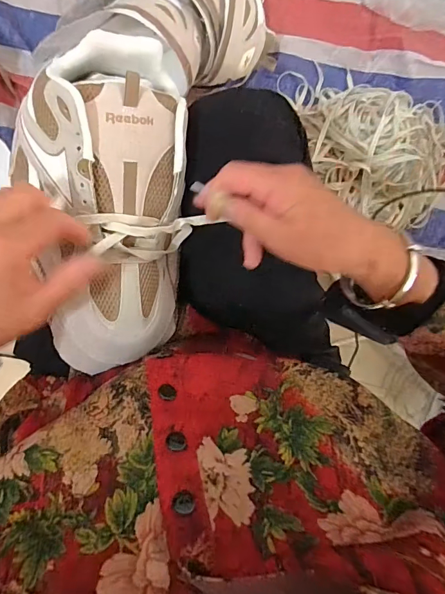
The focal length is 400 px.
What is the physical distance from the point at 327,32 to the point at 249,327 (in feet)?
1.919

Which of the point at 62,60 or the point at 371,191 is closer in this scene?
the point at 62,60

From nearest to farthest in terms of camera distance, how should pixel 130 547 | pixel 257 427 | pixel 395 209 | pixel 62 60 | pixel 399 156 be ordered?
1. pixel 130 547
2. pixel 257 427
3. pixel 62 60
4. pixel 399 156
5. pixel 395 209

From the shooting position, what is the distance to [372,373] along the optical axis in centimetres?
85.6

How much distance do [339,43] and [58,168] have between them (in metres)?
0.629

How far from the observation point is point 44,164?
0.980 ft

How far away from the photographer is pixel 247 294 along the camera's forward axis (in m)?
0.430

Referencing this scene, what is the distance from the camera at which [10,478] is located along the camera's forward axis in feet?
0.767

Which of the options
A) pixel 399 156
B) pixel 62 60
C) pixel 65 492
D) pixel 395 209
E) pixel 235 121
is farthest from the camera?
pixel 395 209

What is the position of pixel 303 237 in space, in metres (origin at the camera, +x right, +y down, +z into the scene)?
(0.054, -0.043, 0.278)

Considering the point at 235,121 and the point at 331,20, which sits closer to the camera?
the point at 235,121

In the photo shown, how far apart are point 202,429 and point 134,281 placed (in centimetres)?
13.6

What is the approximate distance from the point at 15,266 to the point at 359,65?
0.712 metres

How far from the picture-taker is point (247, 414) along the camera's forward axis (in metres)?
0.269

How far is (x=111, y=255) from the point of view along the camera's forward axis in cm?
31.7

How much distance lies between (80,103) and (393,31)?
0.638 m

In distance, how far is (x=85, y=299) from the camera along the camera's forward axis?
0.328m

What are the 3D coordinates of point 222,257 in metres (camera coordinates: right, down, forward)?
(-0.003, -0.046, 0.430)

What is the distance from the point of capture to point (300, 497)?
23.1 cm

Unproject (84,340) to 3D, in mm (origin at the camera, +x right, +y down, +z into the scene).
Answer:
(-121, 35, 338)

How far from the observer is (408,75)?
2.215 feet

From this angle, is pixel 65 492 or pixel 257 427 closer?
pixel 65 492

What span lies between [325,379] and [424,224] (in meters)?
0.603
